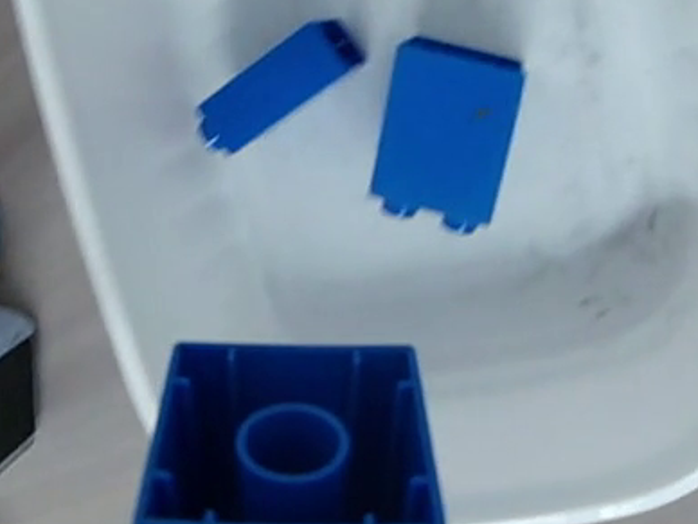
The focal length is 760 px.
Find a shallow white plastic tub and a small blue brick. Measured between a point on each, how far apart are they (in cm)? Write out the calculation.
Shallow white plastic tub: pixel (608, 341), depth ≈ 21.1 cm
Small blue brick: pixel (452, 101), depth ≈ 17.9 cm
Offset in the image plane ≈ 8.6 cm
Depth offset = 21.1 - 17.9 = 3.2 cm
Straight-line distance = √(offset in the image plane² + depth offset²) = √(8.6² + 3.2²) = 9.2 cm
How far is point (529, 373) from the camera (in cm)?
22.1
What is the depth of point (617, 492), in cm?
15.2
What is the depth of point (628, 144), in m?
0.19
